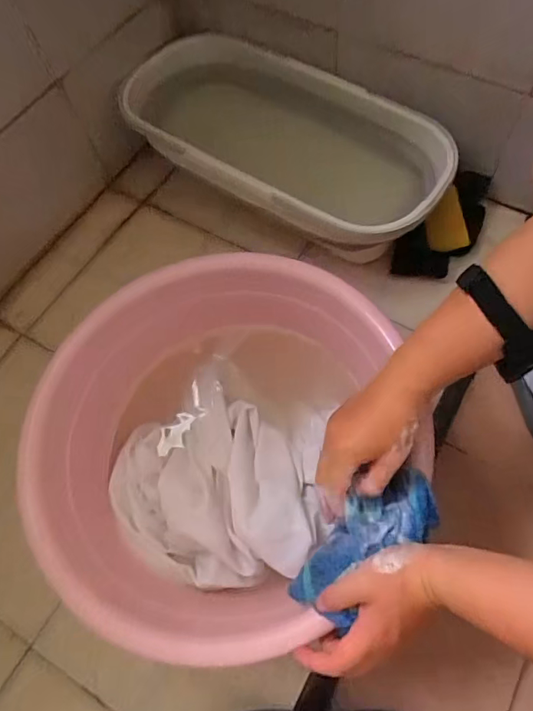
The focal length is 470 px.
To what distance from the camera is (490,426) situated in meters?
0.686

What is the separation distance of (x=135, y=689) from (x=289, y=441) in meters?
0.335

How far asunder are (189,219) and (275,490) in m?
0.484

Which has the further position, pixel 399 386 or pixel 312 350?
pixel 312 350

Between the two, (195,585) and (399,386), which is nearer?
(399,386)

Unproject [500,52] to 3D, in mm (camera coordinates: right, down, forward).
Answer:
(309, -398, 581)

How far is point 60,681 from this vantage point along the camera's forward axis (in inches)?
22.15

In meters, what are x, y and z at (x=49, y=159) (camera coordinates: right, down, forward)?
(-0.346, -0.318, 0.785)

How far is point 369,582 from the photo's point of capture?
0.375 meters

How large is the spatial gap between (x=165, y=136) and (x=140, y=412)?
40.8 cm

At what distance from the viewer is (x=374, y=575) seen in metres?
0.374

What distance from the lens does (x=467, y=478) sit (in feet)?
2.278

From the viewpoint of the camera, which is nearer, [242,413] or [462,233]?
[242,413]

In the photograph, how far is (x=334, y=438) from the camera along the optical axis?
41.8 centimetres

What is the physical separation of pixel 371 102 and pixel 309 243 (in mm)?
238

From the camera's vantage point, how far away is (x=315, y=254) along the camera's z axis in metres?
0.767

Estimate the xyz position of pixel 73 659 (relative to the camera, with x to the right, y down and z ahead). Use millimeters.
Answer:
(-222, 356, 577)

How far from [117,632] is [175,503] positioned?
0.448ft

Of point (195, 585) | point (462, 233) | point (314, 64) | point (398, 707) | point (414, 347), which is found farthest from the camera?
point (314, 64)

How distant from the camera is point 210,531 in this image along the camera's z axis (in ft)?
1.716

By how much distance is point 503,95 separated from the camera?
24.07 inches

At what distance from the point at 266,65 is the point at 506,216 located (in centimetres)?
47.6

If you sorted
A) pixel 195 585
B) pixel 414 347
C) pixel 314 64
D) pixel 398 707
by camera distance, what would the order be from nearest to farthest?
1. pixel 414 347
2. pixel 195 585
3. pixel 398 707
4. pixel 314 64
